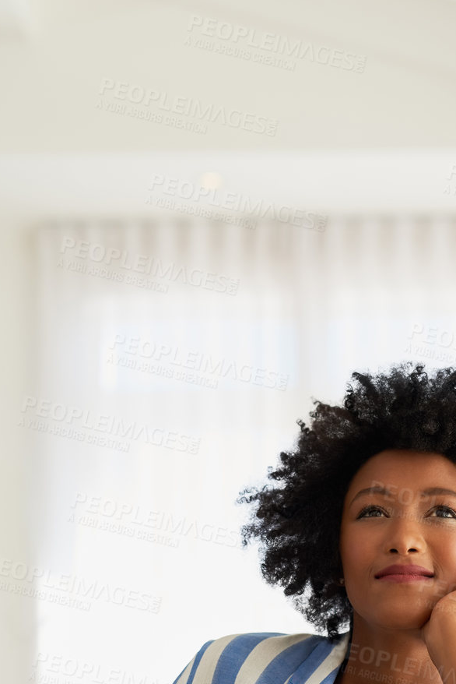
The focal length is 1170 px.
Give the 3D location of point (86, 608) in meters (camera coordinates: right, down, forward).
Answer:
(-0.47, 0.89, 3.88)

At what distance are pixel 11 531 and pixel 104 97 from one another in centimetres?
148

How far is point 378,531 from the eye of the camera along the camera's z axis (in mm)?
1608

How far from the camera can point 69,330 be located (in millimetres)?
4128

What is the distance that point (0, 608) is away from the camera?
391cm

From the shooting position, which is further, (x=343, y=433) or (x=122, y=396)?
(x=122, y=396)

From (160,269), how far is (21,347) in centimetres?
56

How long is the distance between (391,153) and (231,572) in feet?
4.85

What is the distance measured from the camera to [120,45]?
11.9 feet

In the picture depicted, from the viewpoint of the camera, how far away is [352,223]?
13.7ft

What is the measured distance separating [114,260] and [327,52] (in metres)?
1.08

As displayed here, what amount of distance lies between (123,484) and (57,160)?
1.10 metres

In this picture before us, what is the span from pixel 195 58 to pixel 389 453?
215cm

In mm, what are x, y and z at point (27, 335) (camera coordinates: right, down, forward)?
(-701, -20, 4169)

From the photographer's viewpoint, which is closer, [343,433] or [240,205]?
[343,433]

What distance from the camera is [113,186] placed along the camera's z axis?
3871 mm

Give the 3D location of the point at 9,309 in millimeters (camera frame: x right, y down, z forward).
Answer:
(-765, -110, 4189)

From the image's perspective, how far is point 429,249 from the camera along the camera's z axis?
4.12m

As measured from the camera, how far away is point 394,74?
11.8 ft

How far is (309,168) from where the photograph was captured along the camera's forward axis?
369cm
